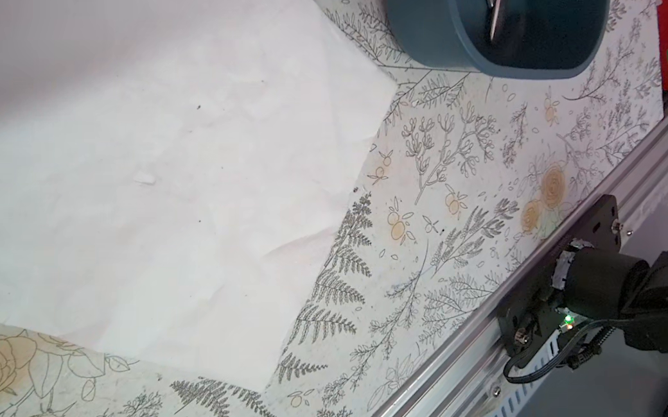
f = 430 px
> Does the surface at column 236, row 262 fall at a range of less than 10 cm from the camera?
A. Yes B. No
B.
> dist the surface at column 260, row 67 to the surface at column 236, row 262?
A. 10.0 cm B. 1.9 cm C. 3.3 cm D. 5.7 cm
A.
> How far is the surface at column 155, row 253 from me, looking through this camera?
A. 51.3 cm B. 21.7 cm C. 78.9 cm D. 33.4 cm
B.
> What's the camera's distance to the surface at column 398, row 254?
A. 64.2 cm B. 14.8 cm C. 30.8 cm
C.
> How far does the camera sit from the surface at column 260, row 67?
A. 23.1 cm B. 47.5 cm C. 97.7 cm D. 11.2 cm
A.
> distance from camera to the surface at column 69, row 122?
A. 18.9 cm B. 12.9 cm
A.
